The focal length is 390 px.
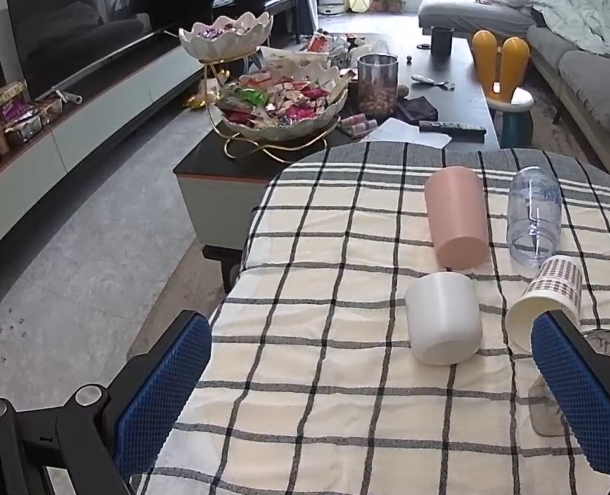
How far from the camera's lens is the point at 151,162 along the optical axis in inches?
67.57

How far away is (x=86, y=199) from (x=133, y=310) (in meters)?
0.77

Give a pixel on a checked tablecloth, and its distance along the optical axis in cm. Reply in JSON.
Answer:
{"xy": [325, 407], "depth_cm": 32.1}

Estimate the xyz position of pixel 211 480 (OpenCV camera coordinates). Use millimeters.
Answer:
(-85, 194, 277)

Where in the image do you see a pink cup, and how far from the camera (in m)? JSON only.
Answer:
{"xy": [455, 217], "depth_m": 0.395}

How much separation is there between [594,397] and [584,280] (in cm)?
40.3

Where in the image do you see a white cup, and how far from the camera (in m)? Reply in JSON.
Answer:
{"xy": [444, 326], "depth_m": 0.305}

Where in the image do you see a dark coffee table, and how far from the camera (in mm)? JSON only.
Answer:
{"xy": [275, 154], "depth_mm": 788}

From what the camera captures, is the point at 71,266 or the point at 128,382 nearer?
the point at 128,382

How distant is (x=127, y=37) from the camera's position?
1896mm

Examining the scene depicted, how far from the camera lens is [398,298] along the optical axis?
1.300 feet

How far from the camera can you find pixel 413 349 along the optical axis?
0.33 meters

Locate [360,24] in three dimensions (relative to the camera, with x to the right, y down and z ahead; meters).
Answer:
(0.506, -2.272, 3.482)

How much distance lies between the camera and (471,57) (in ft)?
4.11

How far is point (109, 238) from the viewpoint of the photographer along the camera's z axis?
133.9 centimetres

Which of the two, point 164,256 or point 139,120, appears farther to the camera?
point 139,120

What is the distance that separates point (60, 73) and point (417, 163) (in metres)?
1.79

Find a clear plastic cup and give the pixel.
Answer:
(533, 215)

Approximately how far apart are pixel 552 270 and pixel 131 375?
369mm

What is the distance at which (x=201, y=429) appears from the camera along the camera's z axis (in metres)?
0.31

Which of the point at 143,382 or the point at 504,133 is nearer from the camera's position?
the point at 143,382

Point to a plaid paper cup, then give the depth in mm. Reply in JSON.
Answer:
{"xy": [547, 300], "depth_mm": 287}

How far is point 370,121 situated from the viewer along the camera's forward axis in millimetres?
841
